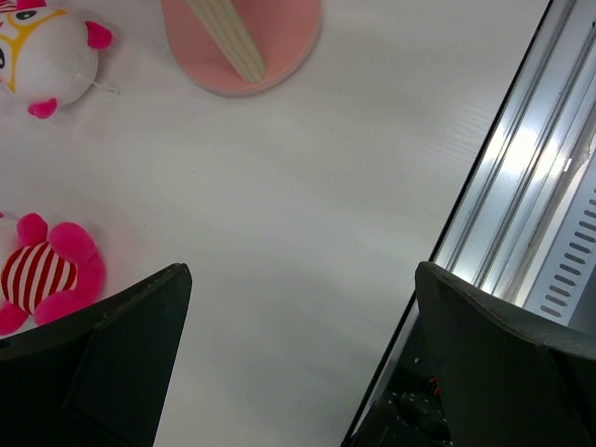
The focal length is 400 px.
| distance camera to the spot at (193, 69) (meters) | 0.44 |
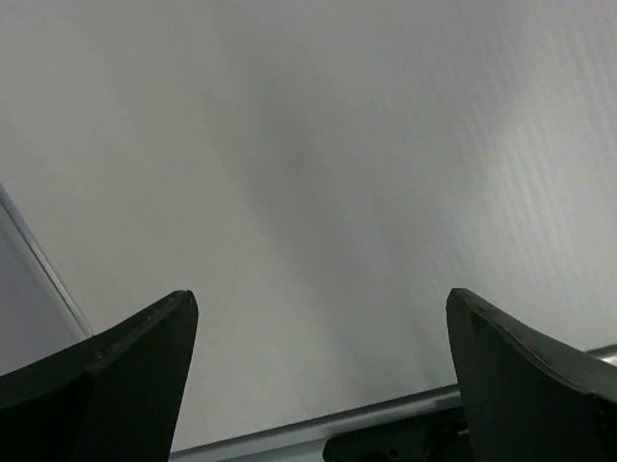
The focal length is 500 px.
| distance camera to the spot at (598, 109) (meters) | 0.23 |
